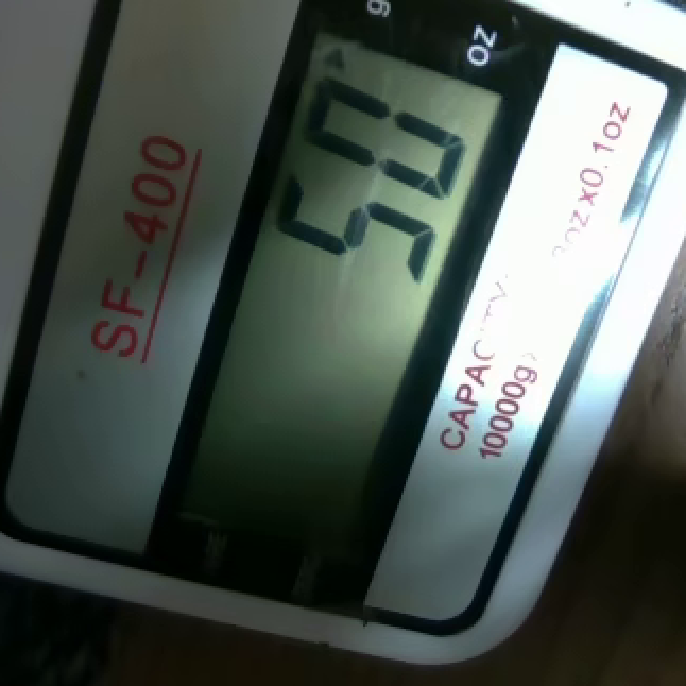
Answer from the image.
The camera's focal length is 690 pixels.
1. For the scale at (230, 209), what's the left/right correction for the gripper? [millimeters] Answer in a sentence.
In the left-right direction, the scale at (230, 209) is displaced from the claw by 21 mm left.
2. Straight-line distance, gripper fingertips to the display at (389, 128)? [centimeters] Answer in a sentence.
From the fingertips, the distance to the display at (389, 128) comes to 6.0 cm.
